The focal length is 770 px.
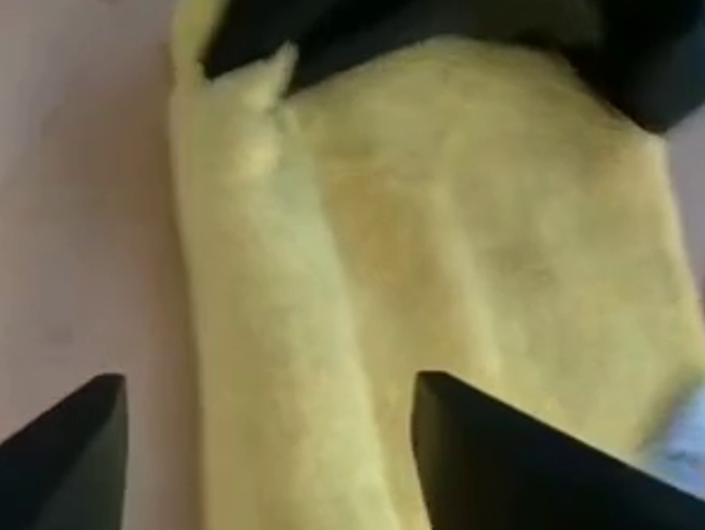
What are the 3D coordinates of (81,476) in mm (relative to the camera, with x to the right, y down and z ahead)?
(-27, 22, 75)

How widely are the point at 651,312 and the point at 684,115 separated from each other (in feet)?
0.16

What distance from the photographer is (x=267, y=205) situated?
0.17m

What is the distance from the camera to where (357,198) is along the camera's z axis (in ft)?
0.63

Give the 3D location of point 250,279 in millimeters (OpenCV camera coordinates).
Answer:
(-22, 3, 166)

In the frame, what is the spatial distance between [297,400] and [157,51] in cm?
9.7

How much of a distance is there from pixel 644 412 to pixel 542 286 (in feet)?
0.13

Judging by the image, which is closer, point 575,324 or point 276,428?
point 276,428

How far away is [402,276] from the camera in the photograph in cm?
19.0

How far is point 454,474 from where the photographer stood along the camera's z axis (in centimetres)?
9.4

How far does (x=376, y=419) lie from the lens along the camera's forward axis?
0.17 meters

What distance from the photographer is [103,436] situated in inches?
3.23

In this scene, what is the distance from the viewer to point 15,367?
0.15 meters

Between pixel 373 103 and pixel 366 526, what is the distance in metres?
0.10

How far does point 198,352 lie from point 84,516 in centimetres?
9.2

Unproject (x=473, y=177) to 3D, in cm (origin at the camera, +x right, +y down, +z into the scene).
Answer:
(2.9, -2.2, 20.0)

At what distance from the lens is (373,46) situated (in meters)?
0.19

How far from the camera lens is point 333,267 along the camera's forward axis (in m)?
0.18

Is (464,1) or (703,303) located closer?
(464,1)

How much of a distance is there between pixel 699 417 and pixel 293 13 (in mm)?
141

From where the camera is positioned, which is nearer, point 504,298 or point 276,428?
point 276,428
